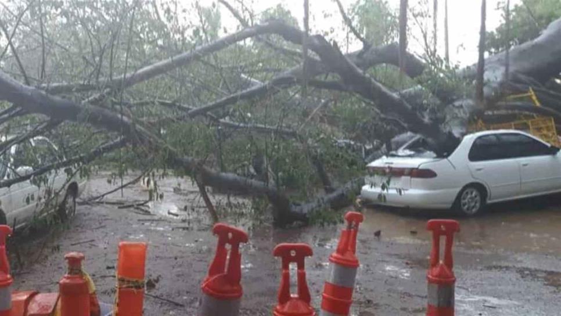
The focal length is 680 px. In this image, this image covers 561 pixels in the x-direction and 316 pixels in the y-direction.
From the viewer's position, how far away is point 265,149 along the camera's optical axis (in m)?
7.73

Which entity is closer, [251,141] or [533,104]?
[251,141]

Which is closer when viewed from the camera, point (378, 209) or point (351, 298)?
point (351, 298)

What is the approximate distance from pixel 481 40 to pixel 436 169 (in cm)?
240

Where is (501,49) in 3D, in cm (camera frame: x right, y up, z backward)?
(540, 266, -1673)

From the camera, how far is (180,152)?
284 inches

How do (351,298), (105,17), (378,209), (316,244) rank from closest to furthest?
(351,298) < (105,17) < (316,244) < (378,209)

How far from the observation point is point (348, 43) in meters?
8.66

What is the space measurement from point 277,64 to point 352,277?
17.7ft

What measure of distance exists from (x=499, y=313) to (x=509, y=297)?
61 centimetres

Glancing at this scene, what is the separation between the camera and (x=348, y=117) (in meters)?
8.30

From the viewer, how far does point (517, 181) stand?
39.6 feet

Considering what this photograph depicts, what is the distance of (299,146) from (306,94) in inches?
24.0

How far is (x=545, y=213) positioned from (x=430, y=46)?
4.83m

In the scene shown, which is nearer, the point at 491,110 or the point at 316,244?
the point at 316,244

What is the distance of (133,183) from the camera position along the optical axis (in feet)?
26.2

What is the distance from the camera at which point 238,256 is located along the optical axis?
271 cm

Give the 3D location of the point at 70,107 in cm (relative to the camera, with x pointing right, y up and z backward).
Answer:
(-202, 49, -657)

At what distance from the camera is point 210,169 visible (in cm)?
787

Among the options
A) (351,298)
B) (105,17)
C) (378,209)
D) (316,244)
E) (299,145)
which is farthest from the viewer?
(378,209)

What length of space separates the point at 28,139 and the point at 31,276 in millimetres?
1642

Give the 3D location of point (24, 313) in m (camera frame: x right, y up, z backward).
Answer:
(-1.23, -0.75, -3.29)

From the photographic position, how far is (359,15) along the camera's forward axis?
877cm
